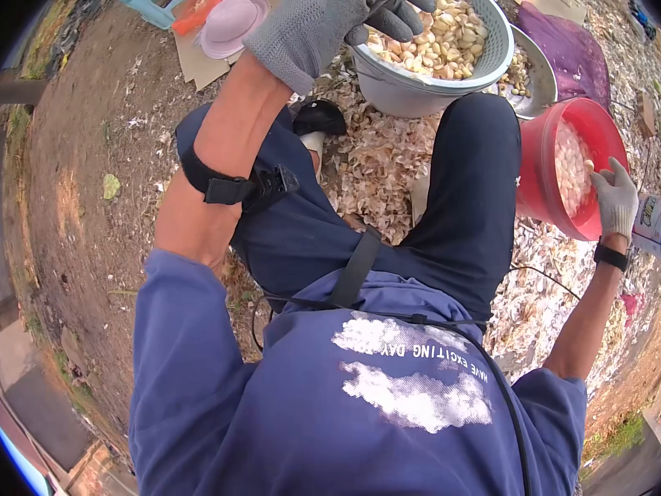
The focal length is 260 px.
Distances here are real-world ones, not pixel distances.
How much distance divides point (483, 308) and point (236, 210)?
0.389 meters

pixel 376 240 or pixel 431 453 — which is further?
pixel 376 240

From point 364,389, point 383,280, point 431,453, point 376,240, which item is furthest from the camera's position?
point 376,240

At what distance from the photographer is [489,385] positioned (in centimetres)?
19.7

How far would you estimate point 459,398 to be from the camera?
0.168m

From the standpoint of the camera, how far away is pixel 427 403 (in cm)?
18.3

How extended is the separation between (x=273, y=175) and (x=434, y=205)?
0.246m

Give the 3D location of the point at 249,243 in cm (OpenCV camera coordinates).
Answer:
(-10.9, -0.6, 33.3)

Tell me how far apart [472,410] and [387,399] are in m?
0.075

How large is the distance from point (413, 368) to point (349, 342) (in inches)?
2.61

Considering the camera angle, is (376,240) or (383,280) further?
(376,240)

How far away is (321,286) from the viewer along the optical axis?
0.365 meters

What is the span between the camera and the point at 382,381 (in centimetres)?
19.7

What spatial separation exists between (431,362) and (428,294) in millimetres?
140

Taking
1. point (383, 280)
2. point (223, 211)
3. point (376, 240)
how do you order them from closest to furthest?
point (223, 211)
point (383, 280)
point (376, 240)

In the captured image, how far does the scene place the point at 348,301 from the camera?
1.107 ft

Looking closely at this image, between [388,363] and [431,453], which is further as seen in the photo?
[388,363]

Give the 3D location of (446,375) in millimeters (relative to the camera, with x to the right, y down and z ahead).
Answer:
(101, 112, 187)

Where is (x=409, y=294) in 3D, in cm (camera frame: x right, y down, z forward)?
(10.6, 6.2, 32.8)

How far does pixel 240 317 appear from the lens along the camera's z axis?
37.29 inches

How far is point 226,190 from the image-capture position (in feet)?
0.643

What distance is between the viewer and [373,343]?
233 millimetres

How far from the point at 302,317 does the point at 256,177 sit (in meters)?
0.148
